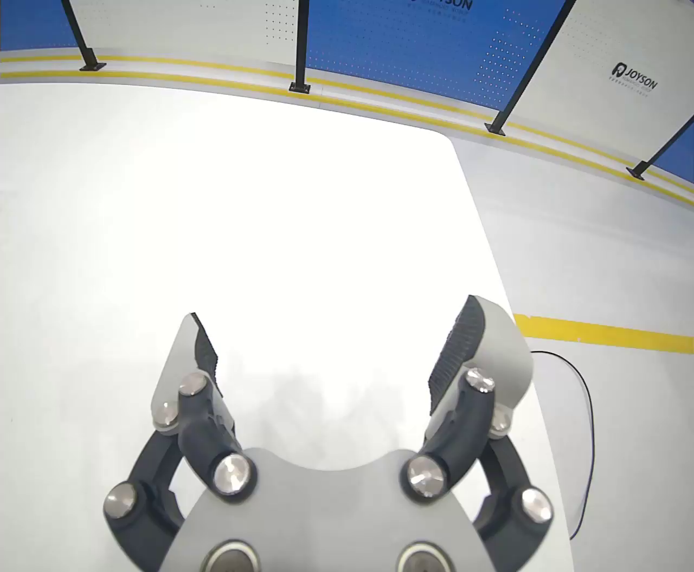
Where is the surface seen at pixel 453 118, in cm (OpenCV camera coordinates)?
(87.1, -121.8, 191.6)

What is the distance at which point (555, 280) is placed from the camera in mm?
1216

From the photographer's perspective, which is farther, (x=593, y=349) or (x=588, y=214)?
(x=588, y=214)

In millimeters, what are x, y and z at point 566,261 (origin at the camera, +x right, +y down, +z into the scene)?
(1199, -84, 1301)

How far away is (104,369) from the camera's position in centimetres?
17.0

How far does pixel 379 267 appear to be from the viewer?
0.825ft

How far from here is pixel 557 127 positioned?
191.0 centimetres

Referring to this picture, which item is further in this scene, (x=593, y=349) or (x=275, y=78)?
(x=275, y=78)

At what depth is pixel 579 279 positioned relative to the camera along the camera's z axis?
1.246m

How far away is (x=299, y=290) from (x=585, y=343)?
1455 millimetres

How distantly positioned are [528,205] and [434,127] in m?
0.850

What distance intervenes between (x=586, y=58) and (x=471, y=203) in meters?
2.329

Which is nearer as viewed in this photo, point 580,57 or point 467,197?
point 467,197

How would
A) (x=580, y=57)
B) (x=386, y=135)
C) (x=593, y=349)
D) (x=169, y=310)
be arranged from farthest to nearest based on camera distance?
1. (x=580, y=57)
2. (x=593, y=349)
3. (x=386, y=135)
4. (x=169, y=310)

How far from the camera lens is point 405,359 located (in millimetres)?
204

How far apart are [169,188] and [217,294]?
151 millimetres

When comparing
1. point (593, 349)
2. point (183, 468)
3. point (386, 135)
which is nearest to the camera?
point (183, 468)

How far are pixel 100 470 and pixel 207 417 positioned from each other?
0.479 feet

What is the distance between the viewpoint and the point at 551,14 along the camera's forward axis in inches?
52.44

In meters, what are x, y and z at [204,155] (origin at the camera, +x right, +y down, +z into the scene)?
(-0.166, -0.149, 0.311)

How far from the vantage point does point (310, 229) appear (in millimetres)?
266

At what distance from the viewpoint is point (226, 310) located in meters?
0.206

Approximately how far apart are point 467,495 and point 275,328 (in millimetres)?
173
